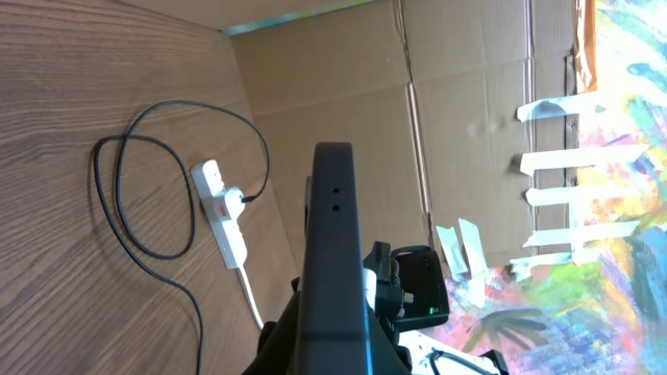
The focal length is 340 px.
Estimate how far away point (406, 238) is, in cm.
102.9
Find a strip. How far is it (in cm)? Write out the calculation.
Position in the image: (612, 154)
Edges: (521, 165), (643, 151)
Apparent span = √((643 - 521)² + (165 - 151)²) = 123 px
Real span ≈ 32.1 cm
Distance = focal length × real span / apparent span = 340 × 32.1 / 123 = 88.7 cm
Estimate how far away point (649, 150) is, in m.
0.906
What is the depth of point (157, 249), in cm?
46.0
